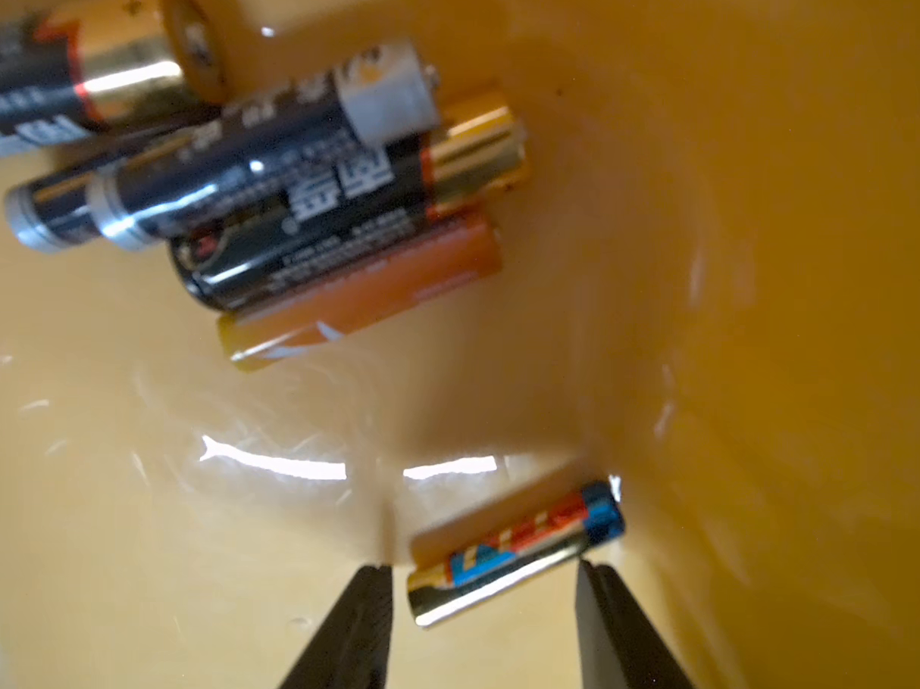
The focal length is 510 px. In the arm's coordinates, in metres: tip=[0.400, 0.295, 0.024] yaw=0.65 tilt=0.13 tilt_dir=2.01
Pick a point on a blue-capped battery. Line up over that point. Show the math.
Blue-capped battery: pixel (284, 132)
Spot straight below the gripper: (480, 581)
Gap right in the picture ≈ -0.024 m
Gap up in the picture ≈ 0.077 m
Picture right, in the arm's axes = (cos(yaw), sin(yaw)) = (cos(0.65), sin(0.65)) = (0.796, 0.605)
Picture up, in the arm's axes = (-sin(yaw), cos(yaw)) = (-0.605, 0.796)
Move = gap right · picture right + gap up · picture up = -0.024 · (0.796, 0.605) + 0.077 · (-0.605, 0.796) = (-0.066, 0.047) m
Target = tip + move = (0.400, 0.295) + (-0.066, 0.047) = (0.334, 0.342) m
Length of the move = √((-0.066)² + 0.047²) = 0.081 m
Already lined up (within 0.02 m)? 0.081 ≥ 0.02, so no
